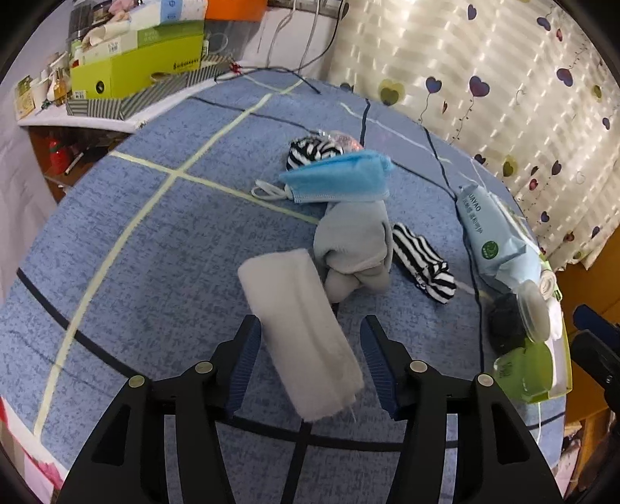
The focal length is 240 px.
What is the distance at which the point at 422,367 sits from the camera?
72mm

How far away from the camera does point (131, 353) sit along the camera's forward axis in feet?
0.341

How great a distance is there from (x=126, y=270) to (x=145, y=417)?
11.7 cm

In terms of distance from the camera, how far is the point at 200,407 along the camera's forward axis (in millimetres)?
56

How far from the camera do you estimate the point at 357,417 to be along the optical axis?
0.122 meters

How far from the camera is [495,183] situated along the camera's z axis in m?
0.476

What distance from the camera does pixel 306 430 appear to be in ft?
0.363

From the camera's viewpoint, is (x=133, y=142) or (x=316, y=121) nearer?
(x=133, y=142)

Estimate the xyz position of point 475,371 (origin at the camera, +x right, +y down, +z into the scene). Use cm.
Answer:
(15.5, 10.3, 16.1)

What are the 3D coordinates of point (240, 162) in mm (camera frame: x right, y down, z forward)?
(-65, -95, 213)

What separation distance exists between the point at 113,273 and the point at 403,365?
178 mm

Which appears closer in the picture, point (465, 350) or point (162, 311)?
point (162, 311)

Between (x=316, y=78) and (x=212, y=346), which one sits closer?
(x=212, y=346)

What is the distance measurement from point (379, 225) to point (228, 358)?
11.6cm

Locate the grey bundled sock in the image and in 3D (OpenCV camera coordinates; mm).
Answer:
[355,248], at (29, -7, 145)

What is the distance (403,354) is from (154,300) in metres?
0.142

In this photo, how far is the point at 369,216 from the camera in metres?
0.150

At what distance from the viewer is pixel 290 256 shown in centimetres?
15.1

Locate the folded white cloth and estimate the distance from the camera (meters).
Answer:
(298, 333), 0.124 meters
